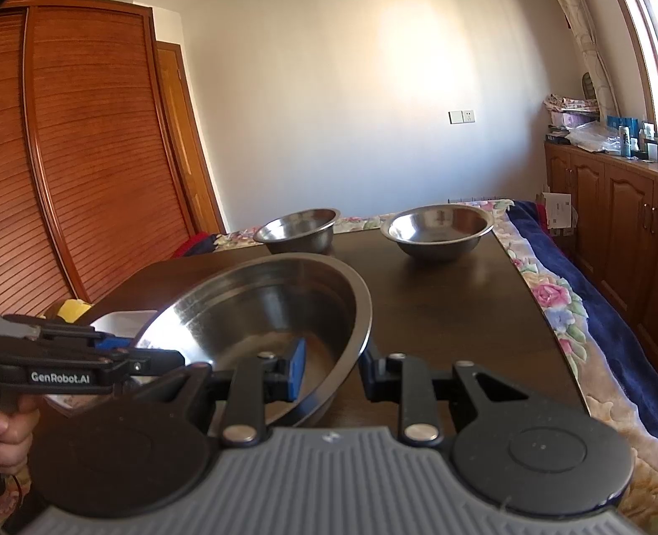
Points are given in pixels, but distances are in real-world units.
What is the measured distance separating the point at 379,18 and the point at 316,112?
835 millimetres

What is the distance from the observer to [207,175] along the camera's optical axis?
2.271m

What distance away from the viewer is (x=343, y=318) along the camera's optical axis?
0.555ft

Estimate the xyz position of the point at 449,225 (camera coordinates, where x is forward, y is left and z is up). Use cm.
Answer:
(35.6, -14.7, 5.1)

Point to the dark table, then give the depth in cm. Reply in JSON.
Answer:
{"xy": [456, 314], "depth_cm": 23.8}

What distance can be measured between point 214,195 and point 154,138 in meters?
1.199

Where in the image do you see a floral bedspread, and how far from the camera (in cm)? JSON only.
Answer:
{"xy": [552, 297], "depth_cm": 59.0}

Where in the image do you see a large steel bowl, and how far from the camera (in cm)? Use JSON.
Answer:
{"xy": [264, 305], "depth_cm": 21.0}

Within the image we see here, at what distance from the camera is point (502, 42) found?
1.379 m

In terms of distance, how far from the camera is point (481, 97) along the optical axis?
63.44 inches

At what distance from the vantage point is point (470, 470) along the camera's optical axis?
42 millimetres

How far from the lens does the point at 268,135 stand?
2.086m

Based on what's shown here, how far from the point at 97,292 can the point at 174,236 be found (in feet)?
1.637

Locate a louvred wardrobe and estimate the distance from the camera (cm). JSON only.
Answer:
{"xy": [80, 163], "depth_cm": 79.7}

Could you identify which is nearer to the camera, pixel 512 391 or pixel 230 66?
pixel 512 391

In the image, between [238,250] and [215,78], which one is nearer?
[238,250]

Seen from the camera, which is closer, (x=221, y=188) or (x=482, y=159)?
(x=482, y=159)

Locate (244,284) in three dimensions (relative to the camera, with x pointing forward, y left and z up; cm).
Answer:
(21.2, 6.0, -1.2)

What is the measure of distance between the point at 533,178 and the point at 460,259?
1982 millimetres

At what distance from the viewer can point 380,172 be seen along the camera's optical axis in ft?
6.619

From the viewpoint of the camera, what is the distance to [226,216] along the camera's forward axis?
2.462m
